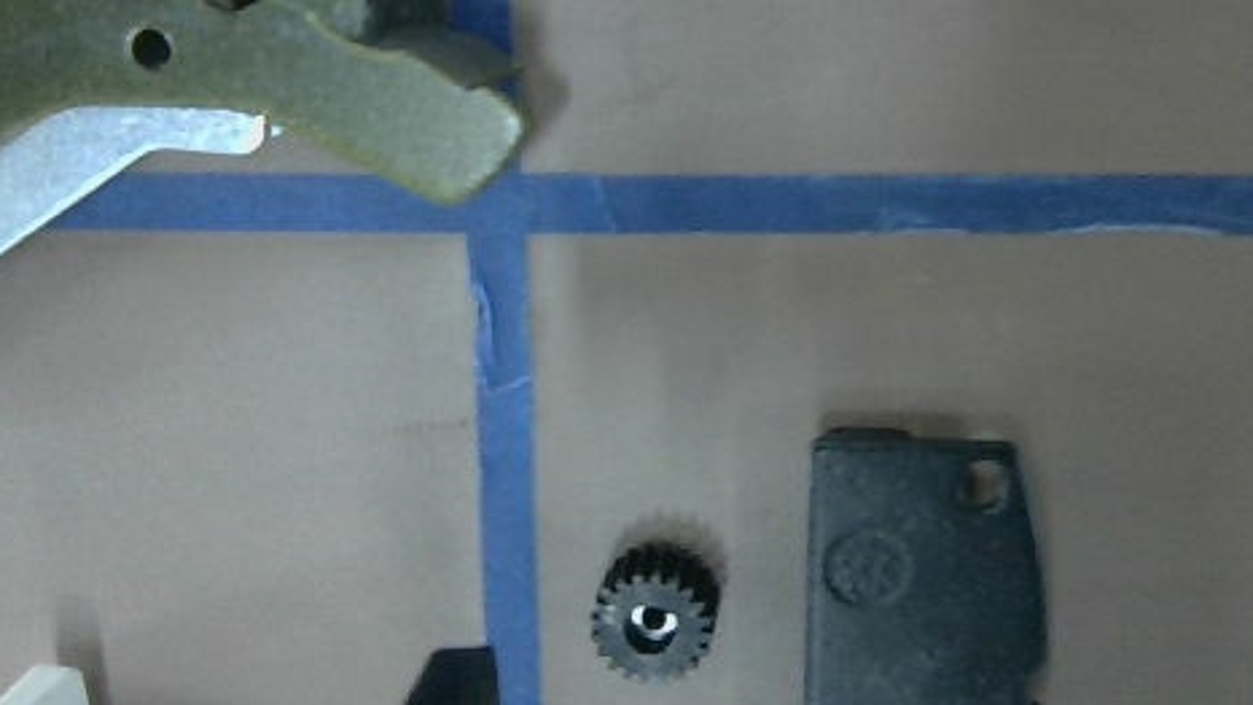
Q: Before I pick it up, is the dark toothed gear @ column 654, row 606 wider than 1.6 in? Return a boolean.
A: False
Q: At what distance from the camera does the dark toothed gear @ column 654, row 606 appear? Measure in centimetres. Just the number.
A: 21.6
